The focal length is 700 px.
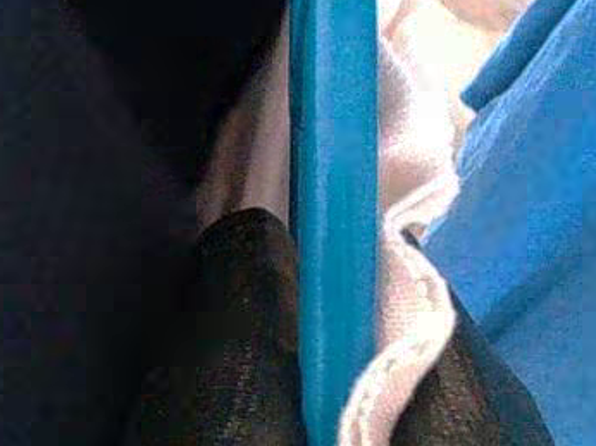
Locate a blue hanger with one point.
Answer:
[340,159]

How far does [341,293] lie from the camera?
62 mm

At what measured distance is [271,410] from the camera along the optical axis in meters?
0.06

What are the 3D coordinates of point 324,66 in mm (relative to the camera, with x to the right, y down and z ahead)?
(2, -14, 65)

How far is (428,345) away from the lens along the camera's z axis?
2.42 inches

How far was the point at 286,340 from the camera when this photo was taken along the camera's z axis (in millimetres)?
64

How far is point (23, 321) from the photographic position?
6.6 centimetres

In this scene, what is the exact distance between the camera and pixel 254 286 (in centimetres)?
6.8

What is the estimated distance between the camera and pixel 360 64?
66mm

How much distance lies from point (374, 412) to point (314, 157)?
0.02 meters

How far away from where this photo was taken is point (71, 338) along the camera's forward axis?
0.224ft

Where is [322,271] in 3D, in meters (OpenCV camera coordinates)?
(0.002, 0.004, 0.062)

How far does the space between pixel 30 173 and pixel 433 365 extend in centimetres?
4.2

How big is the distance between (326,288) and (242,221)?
2.1 centimetres
